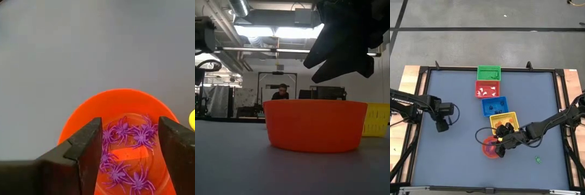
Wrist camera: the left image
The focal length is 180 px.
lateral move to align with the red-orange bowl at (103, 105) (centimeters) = 2 left
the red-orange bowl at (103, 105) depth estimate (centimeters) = 19
